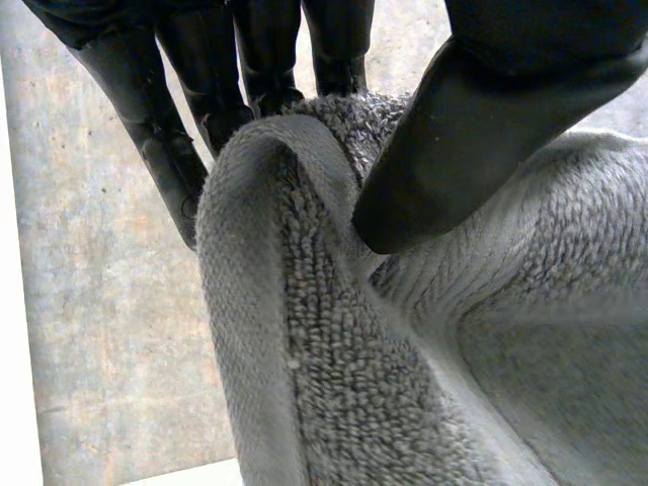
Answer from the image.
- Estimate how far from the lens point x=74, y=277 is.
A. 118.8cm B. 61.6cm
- B.
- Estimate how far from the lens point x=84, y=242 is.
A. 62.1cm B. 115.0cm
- A.
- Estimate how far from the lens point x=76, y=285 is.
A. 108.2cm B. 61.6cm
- B.
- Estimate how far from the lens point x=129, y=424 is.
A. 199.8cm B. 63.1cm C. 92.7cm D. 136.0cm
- B.
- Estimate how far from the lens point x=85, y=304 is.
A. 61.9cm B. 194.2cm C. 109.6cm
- A.
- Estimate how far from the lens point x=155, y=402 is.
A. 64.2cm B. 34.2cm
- A.
